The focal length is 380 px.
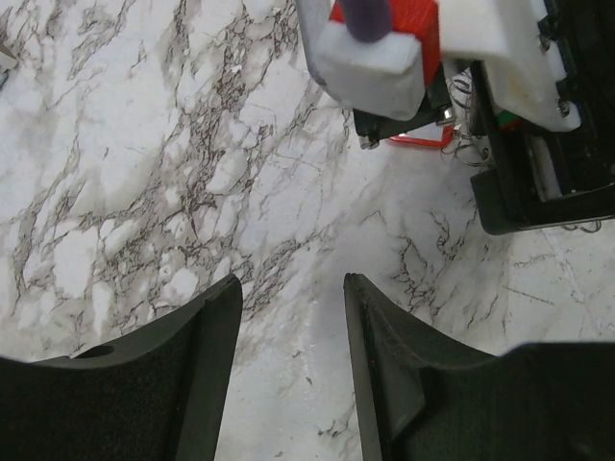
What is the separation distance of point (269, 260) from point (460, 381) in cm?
23.6

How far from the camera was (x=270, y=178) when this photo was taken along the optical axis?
28.1 cm

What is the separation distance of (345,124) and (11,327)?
0.317m

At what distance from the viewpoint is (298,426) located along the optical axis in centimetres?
26.0

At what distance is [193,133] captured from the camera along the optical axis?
296 mm

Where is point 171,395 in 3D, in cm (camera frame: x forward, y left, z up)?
(7.4, 2.8, -3.2)

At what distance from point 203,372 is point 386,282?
182 millimetres

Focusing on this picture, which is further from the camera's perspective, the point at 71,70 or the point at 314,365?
the point at 71,70

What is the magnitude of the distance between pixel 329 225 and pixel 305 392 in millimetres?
118

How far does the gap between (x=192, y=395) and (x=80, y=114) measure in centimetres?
31.7

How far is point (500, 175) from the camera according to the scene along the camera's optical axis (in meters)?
0.122

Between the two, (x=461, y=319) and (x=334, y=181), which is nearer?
(x=461, y=319)

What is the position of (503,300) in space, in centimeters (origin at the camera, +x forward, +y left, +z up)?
(24.6, -12.6, -4.2)

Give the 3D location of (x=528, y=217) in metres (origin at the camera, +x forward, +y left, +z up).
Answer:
(0.121, -0.070, 0.006)

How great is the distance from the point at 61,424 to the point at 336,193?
0.236 metres

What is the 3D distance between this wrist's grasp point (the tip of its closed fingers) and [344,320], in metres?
0.124

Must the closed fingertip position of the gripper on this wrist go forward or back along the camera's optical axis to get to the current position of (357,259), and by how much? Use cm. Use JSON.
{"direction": "forward", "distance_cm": 11.5}

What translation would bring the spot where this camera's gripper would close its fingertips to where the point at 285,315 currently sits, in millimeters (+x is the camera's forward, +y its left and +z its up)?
(120, 11, -39)

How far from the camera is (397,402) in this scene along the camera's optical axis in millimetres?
65

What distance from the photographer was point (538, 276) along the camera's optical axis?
0.243m

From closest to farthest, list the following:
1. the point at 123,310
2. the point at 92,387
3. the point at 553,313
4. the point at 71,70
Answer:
the point at 92,387, the point at 553,313, the point at 123,310, the point at 71,70

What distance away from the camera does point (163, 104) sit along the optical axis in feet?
0.995

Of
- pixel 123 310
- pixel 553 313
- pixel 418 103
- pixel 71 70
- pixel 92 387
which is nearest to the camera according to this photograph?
pixel 92 387

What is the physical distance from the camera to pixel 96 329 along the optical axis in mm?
294

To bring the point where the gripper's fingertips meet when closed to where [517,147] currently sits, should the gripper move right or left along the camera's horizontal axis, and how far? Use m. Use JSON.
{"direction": "right", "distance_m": 0.074}

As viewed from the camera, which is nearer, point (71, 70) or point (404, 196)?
point (404, 196)

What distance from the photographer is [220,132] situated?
292 millimetres
